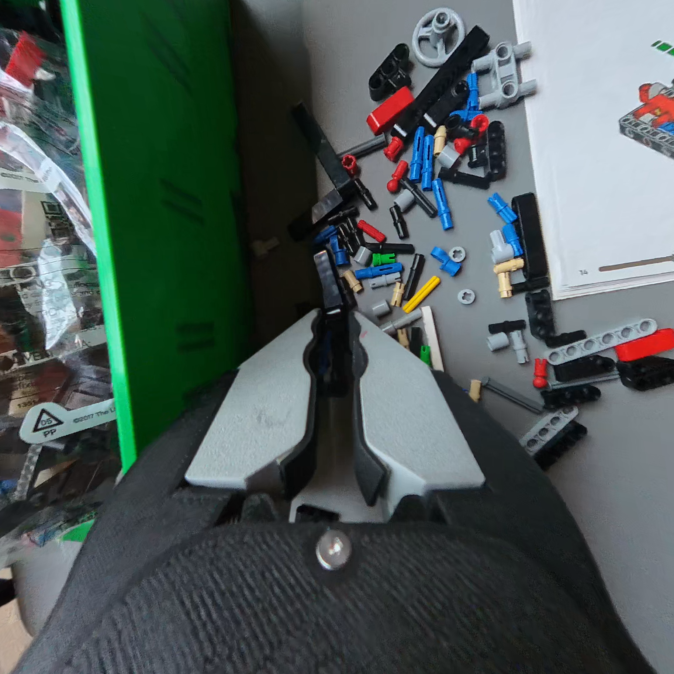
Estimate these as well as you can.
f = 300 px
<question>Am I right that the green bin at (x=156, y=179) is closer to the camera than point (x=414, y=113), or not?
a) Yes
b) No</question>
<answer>a)</answer>
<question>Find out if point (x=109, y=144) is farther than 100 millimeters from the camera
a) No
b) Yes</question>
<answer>a)</answer>
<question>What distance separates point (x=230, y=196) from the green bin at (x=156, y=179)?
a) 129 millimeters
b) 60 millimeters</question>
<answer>b)</answer>
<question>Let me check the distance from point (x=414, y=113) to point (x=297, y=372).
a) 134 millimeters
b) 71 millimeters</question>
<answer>a)</answer>
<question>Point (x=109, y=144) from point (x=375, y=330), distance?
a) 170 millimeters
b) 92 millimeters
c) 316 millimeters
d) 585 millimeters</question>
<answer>b)</answer>
